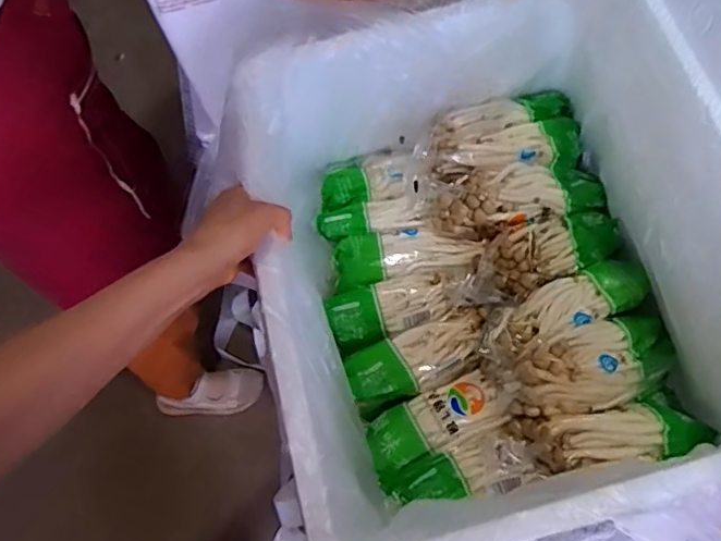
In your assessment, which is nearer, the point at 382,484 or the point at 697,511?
the point at 697,511

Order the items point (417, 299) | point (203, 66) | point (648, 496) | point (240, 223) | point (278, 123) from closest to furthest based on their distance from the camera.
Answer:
point (648, 496) < point (240, 223) < point (278, 123) < point (417, 299) < point (203, 66)

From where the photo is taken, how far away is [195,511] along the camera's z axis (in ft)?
4.71

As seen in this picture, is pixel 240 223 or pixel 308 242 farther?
pixel 308 242

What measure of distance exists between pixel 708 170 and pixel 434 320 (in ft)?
1.00

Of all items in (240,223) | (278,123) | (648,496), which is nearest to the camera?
(648,496)

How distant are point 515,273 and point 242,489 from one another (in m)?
1.01

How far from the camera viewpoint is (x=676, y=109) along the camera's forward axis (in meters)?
0.51

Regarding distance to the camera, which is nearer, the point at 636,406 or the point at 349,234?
the point at 636,406

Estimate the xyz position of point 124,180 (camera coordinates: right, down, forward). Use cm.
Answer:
(-33.0, -12.7, 85.5)

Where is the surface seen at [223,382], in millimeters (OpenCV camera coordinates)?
(-306, 251, 1368)

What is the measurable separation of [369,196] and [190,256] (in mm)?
308

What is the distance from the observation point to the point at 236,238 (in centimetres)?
48.7

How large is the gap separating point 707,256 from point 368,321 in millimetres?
331

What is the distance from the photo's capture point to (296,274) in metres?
0.54

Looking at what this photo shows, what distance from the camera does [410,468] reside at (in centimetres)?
60.6

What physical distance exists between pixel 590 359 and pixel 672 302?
91 mm

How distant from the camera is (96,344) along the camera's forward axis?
42.4 centimetres

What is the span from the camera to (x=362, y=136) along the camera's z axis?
748 millimetres

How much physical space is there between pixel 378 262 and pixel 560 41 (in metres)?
0.32

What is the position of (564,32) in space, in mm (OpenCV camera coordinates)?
(227, -265, 668)

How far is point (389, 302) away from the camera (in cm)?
67.1

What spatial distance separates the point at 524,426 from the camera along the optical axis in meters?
0.59
